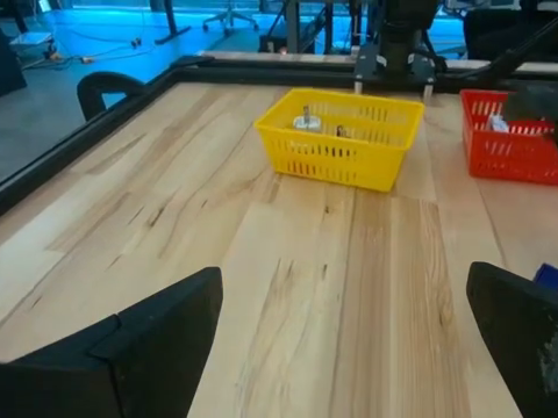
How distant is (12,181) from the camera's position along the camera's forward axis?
39.5 cm

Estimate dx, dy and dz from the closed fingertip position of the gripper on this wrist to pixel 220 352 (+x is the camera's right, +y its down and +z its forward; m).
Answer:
(-0.057, 0.070, 0.131)

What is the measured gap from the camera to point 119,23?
457.9 cm

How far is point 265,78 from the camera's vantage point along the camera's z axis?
635mm

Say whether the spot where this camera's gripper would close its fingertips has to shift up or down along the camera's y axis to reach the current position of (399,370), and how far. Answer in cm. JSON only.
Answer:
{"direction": "down", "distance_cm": 7.7}

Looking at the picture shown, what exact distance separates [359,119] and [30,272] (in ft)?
1.131

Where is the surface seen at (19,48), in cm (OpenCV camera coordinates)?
(-227.9, -142.2, 354.4)

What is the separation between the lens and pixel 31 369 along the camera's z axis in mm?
47

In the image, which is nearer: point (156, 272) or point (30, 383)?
point (30, 383)

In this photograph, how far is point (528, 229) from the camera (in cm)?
30.7

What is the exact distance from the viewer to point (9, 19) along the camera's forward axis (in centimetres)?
379.3

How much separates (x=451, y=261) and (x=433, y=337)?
2.96 inches

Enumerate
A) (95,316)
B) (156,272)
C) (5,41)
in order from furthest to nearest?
(5,41) → (156,272) → (95,316)

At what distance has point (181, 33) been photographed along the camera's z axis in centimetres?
427.9

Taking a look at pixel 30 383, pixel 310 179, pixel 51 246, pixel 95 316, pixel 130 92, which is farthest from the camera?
pixel 130 92

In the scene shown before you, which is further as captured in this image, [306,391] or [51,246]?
[51,246]

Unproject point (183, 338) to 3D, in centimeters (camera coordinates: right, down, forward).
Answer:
(-2.1, 2.8, 8.3)

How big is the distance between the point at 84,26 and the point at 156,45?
1.229 m

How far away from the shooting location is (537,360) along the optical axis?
73 millimetres

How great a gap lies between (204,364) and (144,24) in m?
5.159

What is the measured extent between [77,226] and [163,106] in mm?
284

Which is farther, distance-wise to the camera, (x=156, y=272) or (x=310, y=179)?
(x=310, y=179)

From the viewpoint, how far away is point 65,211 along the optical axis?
1.224 feet

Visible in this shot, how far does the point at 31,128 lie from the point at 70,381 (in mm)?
3027

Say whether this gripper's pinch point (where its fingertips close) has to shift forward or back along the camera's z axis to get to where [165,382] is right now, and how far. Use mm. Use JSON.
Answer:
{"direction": "back", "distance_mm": 32}

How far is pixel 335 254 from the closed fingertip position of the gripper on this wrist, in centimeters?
19.5

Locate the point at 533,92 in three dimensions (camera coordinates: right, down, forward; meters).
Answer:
(0.152, -0.070, 0.211)
